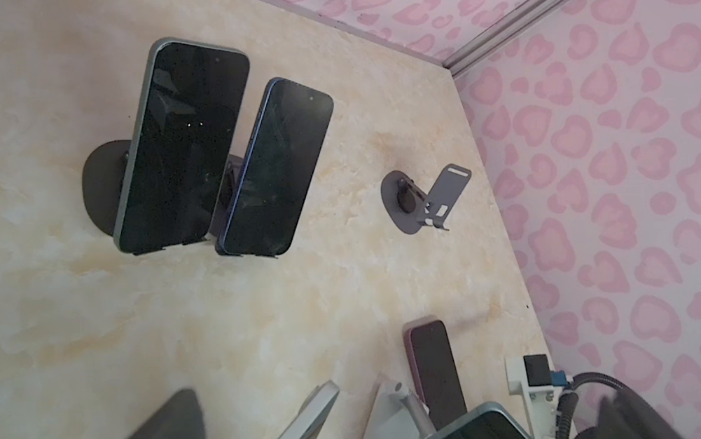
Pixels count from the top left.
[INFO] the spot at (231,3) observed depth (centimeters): 54.3
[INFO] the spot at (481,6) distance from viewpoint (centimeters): 76.7
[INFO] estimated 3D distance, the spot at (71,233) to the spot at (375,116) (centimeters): 40.6
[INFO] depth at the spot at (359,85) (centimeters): 66.0
